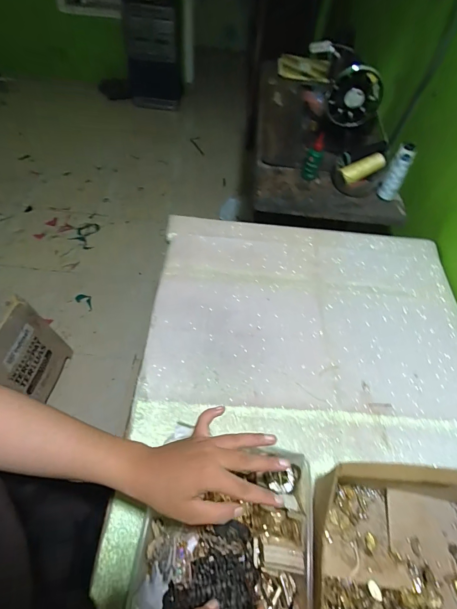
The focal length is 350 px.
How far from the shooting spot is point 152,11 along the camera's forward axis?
1.87 metres

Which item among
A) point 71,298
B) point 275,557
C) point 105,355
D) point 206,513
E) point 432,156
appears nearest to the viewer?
point 206,513

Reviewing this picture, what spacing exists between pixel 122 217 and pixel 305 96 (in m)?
1.10

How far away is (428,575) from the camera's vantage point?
42.4cm

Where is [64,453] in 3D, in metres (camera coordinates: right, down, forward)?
(-0.159, 0.144, 0.334)

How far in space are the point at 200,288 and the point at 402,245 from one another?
1.513 feet

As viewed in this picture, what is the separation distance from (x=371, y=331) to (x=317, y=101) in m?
0.78

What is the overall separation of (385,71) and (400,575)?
1229mm

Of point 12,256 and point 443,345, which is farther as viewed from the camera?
point 12,256

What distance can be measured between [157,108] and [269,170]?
184.4 centimetres

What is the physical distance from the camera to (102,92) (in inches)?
91.06

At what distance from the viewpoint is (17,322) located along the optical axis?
3.335ft

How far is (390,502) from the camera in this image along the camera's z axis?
468 mm

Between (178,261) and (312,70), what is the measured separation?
97.1cm

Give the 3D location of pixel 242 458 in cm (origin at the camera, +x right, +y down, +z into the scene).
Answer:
(1.4, 15.4, 34.5)

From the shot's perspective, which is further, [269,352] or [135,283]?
[135,283]

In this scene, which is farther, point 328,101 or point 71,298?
point 71,298

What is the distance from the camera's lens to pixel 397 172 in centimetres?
80.4

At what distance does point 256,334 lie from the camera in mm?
633

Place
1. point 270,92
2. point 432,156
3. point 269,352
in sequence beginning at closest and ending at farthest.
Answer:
point 269,352 < point 432,156 < point 270,92

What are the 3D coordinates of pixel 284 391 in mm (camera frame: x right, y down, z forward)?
(93, 145, 572)

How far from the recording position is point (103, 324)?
1.46m

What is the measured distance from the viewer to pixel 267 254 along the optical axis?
2.405ft
